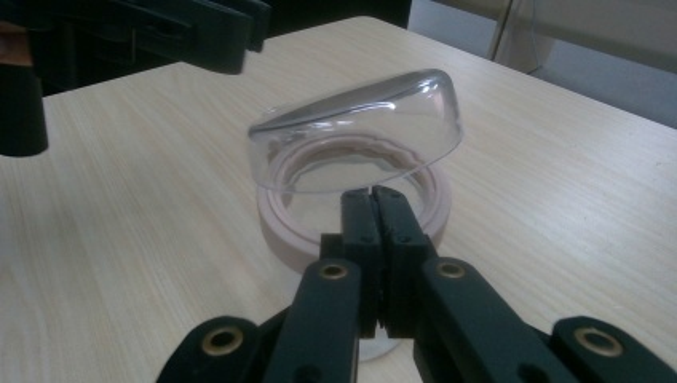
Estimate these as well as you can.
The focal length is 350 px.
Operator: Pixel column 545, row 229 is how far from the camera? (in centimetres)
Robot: The camera is 24.6 centimetres from pixel column 545, row 229.
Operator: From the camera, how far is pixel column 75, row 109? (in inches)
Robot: About 14.1 inches from the camera.
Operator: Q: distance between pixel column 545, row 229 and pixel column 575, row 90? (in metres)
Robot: Estimated: 1.864 metres.
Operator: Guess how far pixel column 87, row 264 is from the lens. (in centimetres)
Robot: Maybe 22.2 centimetres.
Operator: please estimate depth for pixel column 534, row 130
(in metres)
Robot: About 0.339 metres.
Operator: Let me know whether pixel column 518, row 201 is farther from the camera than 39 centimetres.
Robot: Nope.
